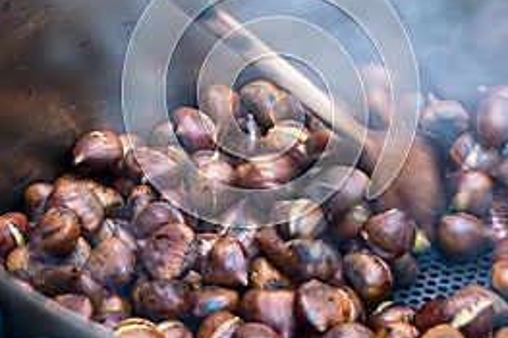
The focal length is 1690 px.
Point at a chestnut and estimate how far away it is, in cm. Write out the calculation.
Position in the image: (66, 282)
Endpoints: (33, 275), (101, 292)
Span in pixels = √((101 − 33)² + (292 − 275)²) = 70 px
Actual span ≈ 3.2 cm
Distance = focal length × actual span / span in pixels = 1690 × 3.2 / 70 = 77.3 cm
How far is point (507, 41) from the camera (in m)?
0.92
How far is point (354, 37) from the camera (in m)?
0.93
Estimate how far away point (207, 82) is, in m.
0.92
